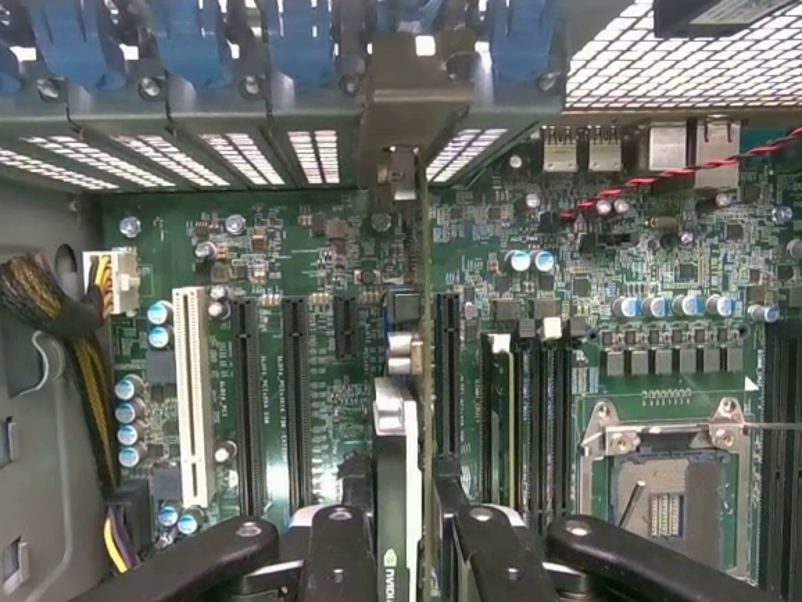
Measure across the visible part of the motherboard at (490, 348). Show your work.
True size ≈ 28.0 cm
Opposite edges: (112, 327), (767, 365)
Size in the image = sqrt((767 - 112)^2 + (365 - 327)^2) = 656 px
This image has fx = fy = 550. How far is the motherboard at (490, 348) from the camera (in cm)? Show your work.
Distance from the camera = focal length * true size / size in the image = 550 * 28.0 / 656 = 23.5 cm
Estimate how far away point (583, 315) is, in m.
0.23
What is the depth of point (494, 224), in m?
0.23
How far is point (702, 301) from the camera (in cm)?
23.2
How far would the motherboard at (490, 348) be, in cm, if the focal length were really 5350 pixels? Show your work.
Distance from the camera = focal length * true size / size in the image = 5350 * 28.0 / 656 = 228.4 cm
